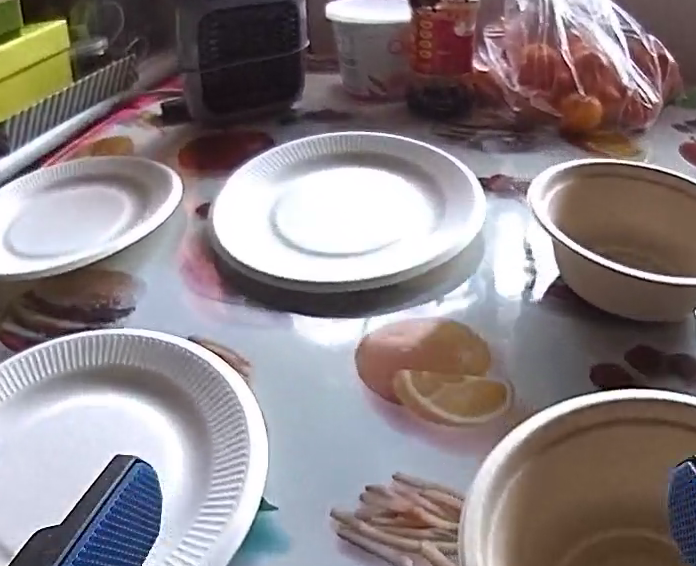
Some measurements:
> How far does the point at x=326, y=459 lie from the point of view of this shot?
about 25 centimeters
> Give me the range from the camera to the point at x=629, y=139.
about 51 centimeters
> In terms of depth, which comes first from the camera: the point at x=133, y=300 or the point at x=334, y=202?
the point at x=133, y=300
> What's the length of the vector from the point at x=548, y=273 to the point at x=334, y=202?
about 15 centimeters
> How far apart are the point at x=394, y=154 and the point at x=326, y=459 in real space, point to point?
about 26 centimeters
> Distance of the point at x=394, y=154 from the lens?
about 44 centimeters
